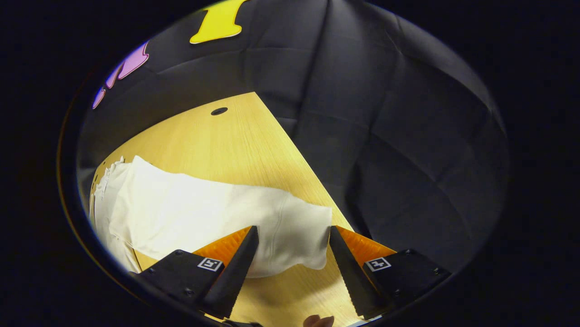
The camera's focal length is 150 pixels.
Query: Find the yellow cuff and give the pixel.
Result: I don't see the yellow cuff anywhere in the frame.
Query: Does point x=371, y=247 lie farther from the camera than point x=389, y=228?
Result: No.
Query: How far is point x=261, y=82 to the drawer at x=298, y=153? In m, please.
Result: I can't spot any drawer.
Query: From the camera's point of view, is point x=230, y=116 more than 0.2 m away?
Result: Yes.
